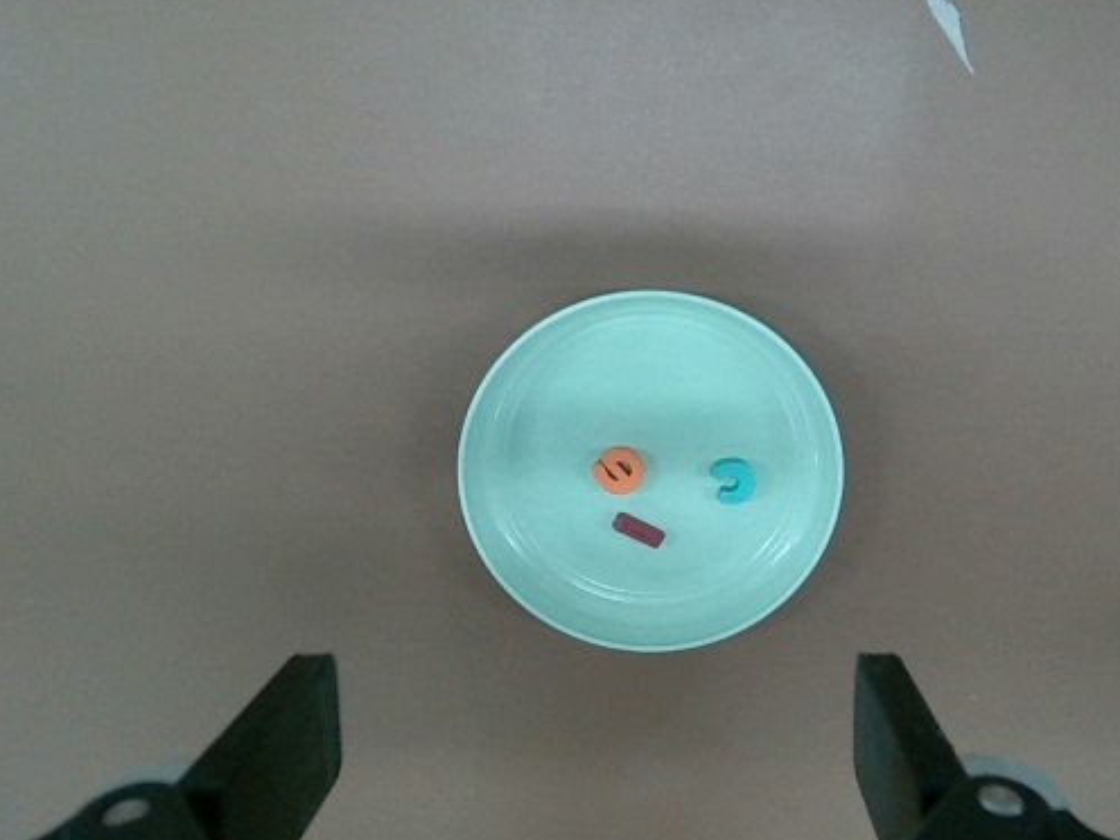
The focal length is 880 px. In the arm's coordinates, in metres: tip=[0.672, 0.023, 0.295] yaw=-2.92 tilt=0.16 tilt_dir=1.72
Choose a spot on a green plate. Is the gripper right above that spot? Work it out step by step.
Green plate: pixel (665, 567)
Spot straight below the gripper: (640, 320)
Offset right in the picture ≈ 0.009 m
Offset up in the picture ≈ -0.140 m
Picture right, in the arm's axes = (cos(yaw), sin(yaw)) = (cos(-2.92), sin(-2.92)) = (-0.976, -0.220)
Picture up, in the arm's axes = (-sin(yaw), cos(yaw)) = (0.220, -0.976)
Move = offset right × picture right + offset up × picture up = 0.009 × (-0.976, -0.220) + (-0.140) × (0.220, -0.976) = (-0.040, 0.135) m
New position = tip + move = (0.672, 0.023) + (-0.040, 0.135) = (0.632, 0.158) m
Length of the move = √((-0.040)² + 0.135²) = 0.141 m
Lined up (within 0.02 m)? 0.141 ≥ 0.02, so no
